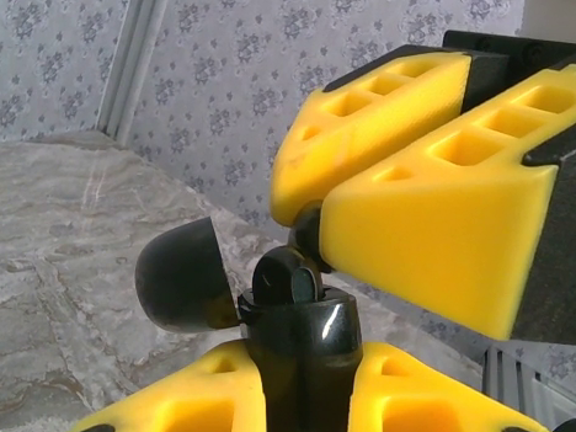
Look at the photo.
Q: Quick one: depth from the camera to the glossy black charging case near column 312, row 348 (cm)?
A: Around 8.4 cm
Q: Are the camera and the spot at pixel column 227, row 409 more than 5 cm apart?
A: Yes
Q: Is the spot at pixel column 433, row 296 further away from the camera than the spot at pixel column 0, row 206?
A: No
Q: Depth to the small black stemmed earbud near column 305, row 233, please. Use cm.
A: Around 8.9 cm
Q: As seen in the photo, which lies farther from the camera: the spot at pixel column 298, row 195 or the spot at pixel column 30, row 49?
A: The spot at pixel column 30, row 49
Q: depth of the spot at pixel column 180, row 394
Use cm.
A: Around 7.6 cm
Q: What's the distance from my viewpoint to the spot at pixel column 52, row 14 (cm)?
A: Around 63.7 cm
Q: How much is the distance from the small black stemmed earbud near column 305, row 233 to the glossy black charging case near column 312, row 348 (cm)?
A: Around 2.0 cm
